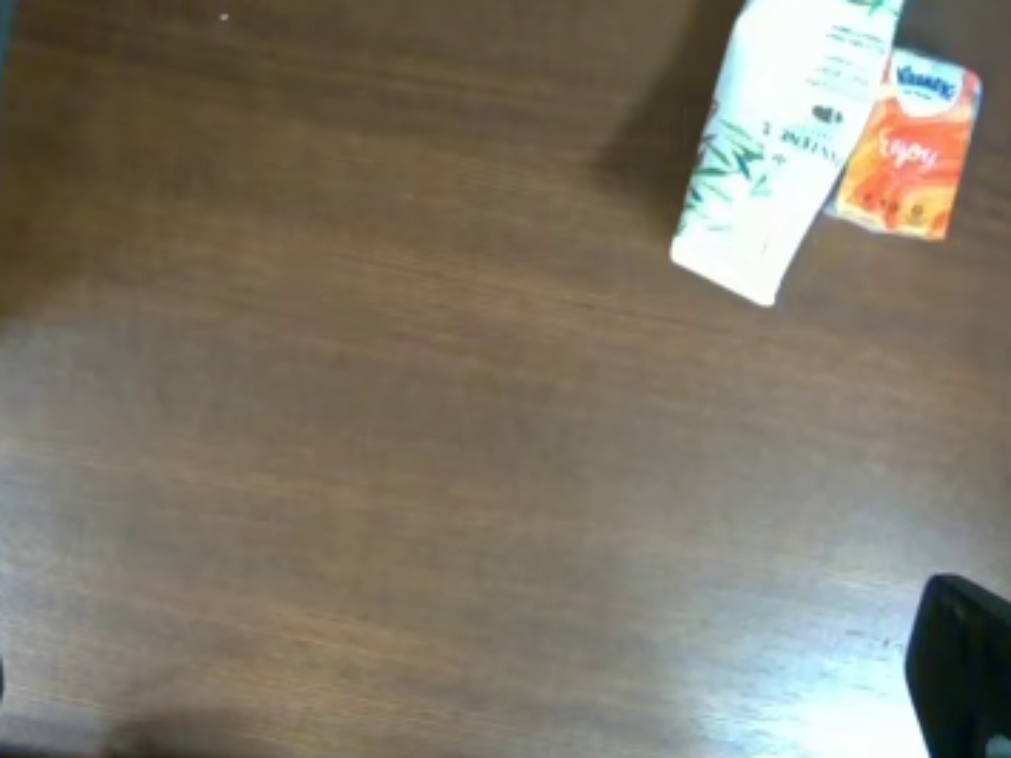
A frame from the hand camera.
In camera coordinates, the tube has a depth of 0.385 metres.
As the crow flies, the orange box seen at (898, 186) to the tube seen at (821, 9) is 0.083 metres.
Relative to the camera, the orange box sits at a depth of 0.400 metres.
The physical length of the orange box comes to roughly 0.078 metres.
